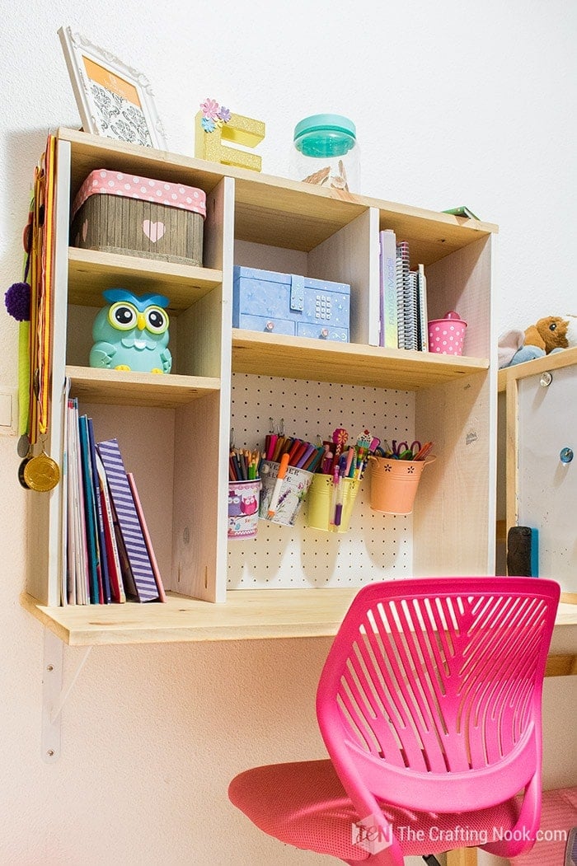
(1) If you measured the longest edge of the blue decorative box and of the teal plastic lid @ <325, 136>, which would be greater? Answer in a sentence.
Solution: The blue decorative box is bigger in reality.
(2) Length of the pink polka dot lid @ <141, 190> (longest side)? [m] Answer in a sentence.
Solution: I'd say 0.20m.
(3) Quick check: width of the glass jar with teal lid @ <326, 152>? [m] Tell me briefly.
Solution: About 0.13m, judging by the image.
